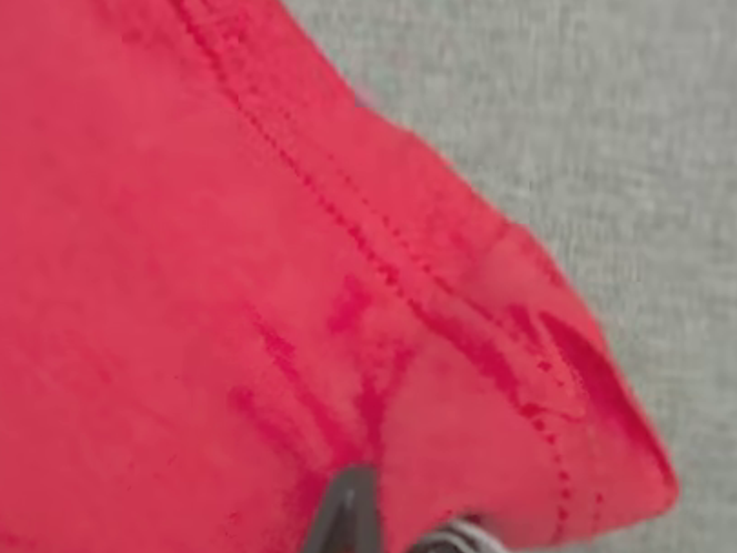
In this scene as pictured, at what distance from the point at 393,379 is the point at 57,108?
0.072 metres

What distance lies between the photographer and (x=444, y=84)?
0.153 metres

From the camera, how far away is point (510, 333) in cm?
13.0

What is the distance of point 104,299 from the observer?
0.140 metres

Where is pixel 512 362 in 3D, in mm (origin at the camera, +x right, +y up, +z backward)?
(20, -13, -128)

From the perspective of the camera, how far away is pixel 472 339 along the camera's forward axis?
0.130 m

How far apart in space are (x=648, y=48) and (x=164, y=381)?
9.5cm

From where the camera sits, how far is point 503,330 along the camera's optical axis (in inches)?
5.11

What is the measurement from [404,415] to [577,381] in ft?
0.084

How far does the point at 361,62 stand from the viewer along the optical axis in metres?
0.155

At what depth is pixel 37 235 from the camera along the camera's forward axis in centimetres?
14.4

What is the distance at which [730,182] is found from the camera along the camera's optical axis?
145 mm

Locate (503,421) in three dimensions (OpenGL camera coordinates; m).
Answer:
(0.019, -0.020, -0.125)

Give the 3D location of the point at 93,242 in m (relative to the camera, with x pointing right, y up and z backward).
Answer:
(-0.044, 0.005, -0.143)

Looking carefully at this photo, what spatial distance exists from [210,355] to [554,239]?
0.185ft

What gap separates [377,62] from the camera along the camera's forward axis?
15.5cm

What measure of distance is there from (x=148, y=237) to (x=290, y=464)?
4.2 cm

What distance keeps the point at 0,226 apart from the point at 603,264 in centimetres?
9.6
